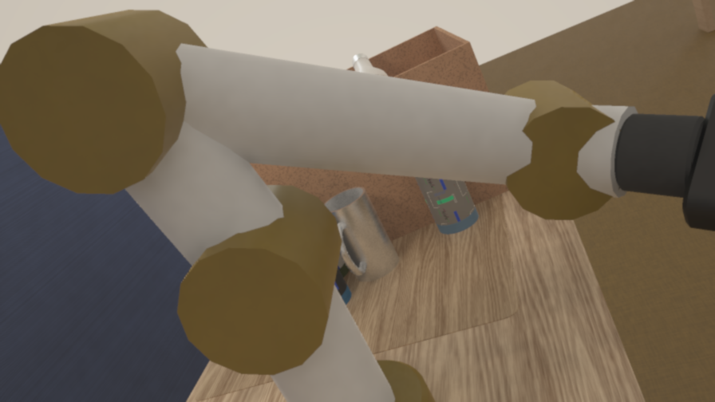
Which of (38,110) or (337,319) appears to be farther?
(337,319)

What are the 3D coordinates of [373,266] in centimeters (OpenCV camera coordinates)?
(2.2, 8.7, 76.2)

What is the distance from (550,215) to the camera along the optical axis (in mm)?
517

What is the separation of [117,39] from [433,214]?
533 mm

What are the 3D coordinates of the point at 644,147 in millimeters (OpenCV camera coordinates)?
(234, -44, 465)

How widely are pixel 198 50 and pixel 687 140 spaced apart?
0.38 m

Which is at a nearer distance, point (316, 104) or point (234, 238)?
point (234, 238)

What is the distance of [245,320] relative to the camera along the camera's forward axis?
39.9 centimetres

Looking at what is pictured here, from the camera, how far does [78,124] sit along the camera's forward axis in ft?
1.15

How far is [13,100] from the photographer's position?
0.35m

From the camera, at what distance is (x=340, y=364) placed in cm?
44.3

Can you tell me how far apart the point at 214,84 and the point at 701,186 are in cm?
36.8

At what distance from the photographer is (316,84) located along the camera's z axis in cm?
42.0

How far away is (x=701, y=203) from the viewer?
43.0 centimetres

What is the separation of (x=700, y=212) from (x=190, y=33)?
408 millimetres

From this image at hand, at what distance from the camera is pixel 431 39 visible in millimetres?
1036
